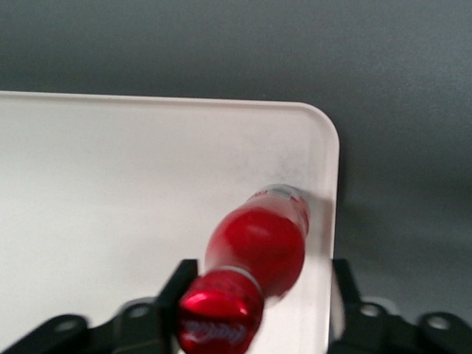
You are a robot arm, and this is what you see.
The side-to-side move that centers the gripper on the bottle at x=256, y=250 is 0.2 centimetres left.
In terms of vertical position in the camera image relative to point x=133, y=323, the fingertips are further up.
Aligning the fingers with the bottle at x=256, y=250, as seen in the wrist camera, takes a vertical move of 0.6 centimetres up.
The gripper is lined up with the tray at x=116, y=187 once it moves 13.2 centimetres left and 0.2 centimetres up.
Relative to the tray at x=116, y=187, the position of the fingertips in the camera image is lower.
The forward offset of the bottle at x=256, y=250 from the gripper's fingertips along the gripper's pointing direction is 1.3 centimetres.
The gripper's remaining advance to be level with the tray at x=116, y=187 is 15.4 centimetres.
